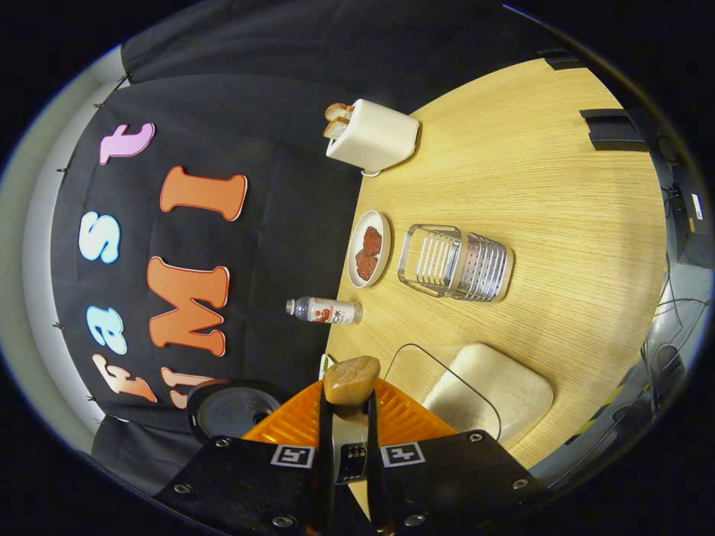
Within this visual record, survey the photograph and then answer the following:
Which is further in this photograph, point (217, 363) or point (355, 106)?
point (217, 363)

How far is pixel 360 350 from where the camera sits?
1.857ft

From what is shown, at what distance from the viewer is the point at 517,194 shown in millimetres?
224

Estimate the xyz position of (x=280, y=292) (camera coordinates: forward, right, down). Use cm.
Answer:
(74.8, -24.5, 9.0)

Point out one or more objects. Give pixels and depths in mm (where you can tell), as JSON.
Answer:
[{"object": "rice tray", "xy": [488, 388], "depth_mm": 206}, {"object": "wooden spoon", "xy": [351, 380], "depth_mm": 110}, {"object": "wire chopstick holder", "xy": [457, 263]}]

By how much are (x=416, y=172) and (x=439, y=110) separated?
0.531 feet

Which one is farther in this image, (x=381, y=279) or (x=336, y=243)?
(x=336, y=243)

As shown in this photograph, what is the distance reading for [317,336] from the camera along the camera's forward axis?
81.8cm

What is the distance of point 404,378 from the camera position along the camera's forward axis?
14.53 inches

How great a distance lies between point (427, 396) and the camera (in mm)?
296

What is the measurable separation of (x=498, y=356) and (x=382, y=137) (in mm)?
434

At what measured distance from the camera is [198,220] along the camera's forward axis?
618 millimetres

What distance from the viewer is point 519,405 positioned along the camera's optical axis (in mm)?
162

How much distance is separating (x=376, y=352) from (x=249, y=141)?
2.523 ft

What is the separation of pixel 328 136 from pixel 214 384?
60.4cm

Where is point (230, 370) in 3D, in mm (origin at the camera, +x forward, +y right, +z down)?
(738, -462, 431)

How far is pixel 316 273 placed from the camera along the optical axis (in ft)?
2.532
